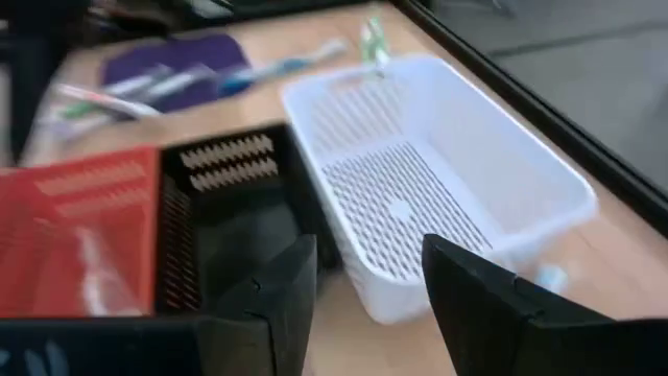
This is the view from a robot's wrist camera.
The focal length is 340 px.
What distance along the pointing axis separates the jaws from the white basket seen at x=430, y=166?
(A) 21.4 cm
(B) 12.3 cm
(C) 37.3 cm
Answer: A
Looking at the image, is the white basket situated on the gripper's left or right?
(A) right
(B) left
Answer: A
